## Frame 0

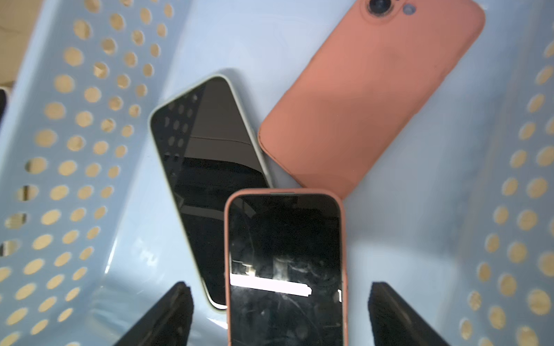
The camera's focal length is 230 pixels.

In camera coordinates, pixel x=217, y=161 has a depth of 17.1 cm.
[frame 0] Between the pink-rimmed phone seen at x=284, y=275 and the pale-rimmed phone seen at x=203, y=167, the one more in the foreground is the pink-rimmed phone.
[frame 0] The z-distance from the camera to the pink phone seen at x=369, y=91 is 15.1 cm.
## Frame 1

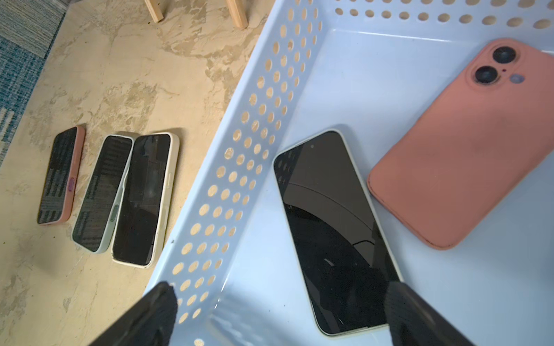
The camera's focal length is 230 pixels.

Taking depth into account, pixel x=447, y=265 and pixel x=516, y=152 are 8.6 cm apart.
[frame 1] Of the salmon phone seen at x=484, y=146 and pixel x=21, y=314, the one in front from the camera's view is the salmon phone seen at x=484, y=146.
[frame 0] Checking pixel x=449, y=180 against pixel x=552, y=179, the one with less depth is pixel x=552, y=179.
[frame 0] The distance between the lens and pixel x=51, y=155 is 13.6 cm.
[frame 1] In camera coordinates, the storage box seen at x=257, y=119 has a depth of 19.9 cm.
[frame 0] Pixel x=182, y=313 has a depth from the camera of 9.0 cm.
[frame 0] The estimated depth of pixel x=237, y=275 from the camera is 15.6 cm.
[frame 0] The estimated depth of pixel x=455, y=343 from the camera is 12.9 cm.
